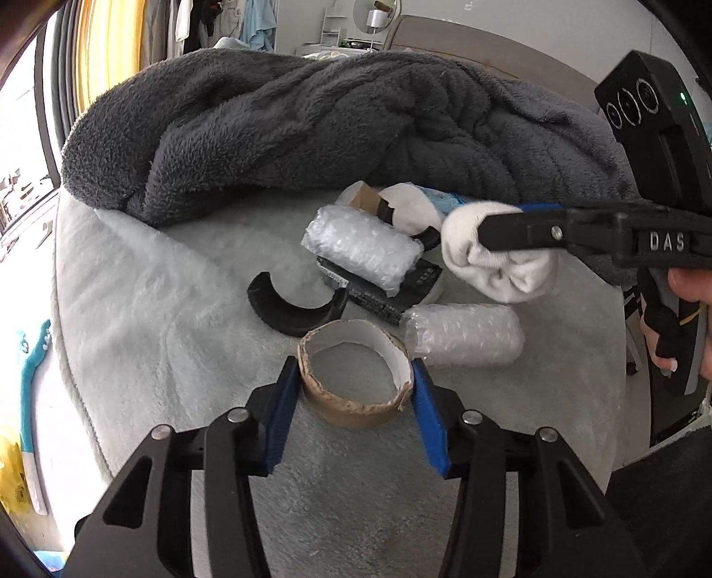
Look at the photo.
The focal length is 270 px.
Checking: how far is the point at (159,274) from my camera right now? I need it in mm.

149

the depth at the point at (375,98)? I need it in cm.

21.9

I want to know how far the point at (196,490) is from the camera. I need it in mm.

79

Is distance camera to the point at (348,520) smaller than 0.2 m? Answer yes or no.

Yes.

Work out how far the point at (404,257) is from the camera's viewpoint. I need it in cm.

14.0

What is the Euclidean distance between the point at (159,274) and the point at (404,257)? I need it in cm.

15.6

